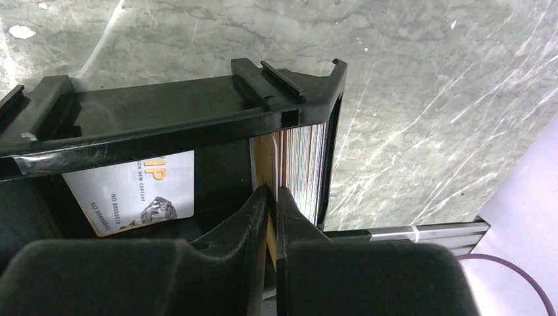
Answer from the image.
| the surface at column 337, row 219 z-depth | 293 millimeters |
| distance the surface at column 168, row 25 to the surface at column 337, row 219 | 228 millimeters |
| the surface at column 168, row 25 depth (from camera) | 145 millimeters |
